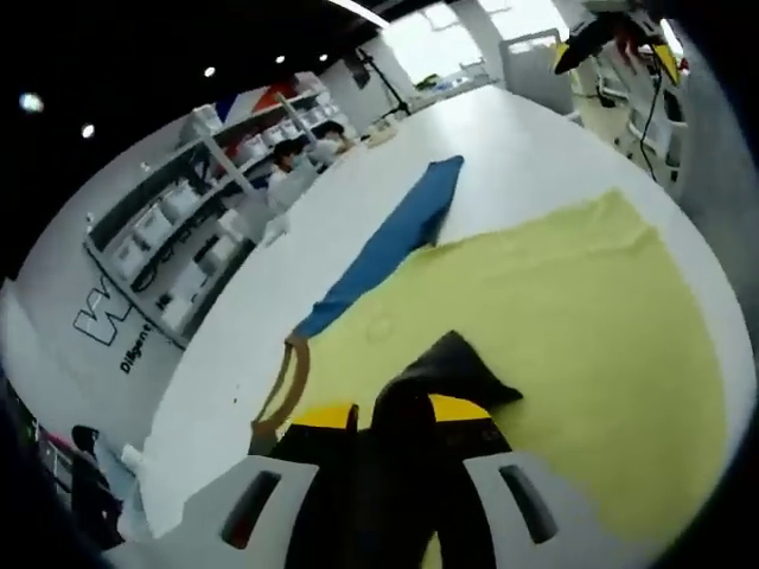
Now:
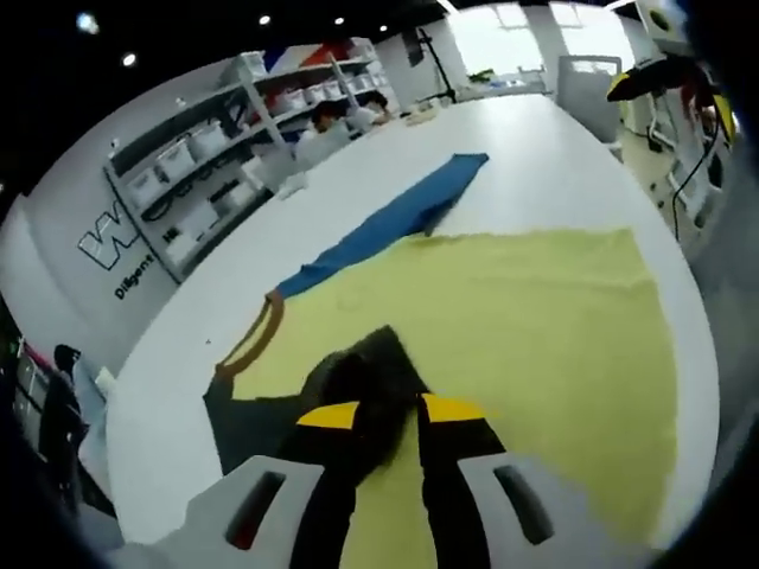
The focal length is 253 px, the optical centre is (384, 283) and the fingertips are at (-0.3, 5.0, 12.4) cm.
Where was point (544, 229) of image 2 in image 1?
[540, 212]
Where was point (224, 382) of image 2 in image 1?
[267, 439]
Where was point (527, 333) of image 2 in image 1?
[559, 312]
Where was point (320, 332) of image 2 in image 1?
[358, 366]
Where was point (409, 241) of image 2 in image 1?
[417, 255]
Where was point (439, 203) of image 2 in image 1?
[434, 213]
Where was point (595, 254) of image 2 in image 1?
[593, 222]
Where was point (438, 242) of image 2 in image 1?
[444, 250]
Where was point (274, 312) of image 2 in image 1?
[299, 356]
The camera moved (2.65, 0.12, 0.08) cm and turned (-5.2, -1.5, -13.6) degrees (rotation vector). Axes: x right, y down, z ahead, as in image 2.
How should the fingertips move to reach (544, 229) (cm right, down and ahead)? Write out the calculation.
In image 1: (540, 212)
Lens distortion: too large to triangulate
Depth by eye ≈ 22.2 cm
Right of the camera ≈ 16.9 cm
Down from the camera ≈ -5.7 cm
Offset = (right, down, depth) - fingertips = (16.9, -5.7, 22.2) - (-0.3, 5.0, 12.4) = (17.2, -10.7, 9.8) cm
Would closing now pinch that exact spot? no
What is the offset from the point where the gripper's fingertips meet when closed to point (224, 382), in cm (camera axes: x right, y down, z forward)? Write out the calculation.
In image 1: (267, 439)
Lens distortion: too large to triangulate
Depth by eye ≈ 22.6 cm
Right of the camera ≈ -17.9 cm
Down from the camera ≈ 11.1 cm
Offset = (right, down, depth) - fingertips = (-17.9, 11.1, 22.6) - (-0.3, 5.0, 12.4) = (-17.6, 6.1, 10.2) cm
Would closing now pinch that exact spot? no
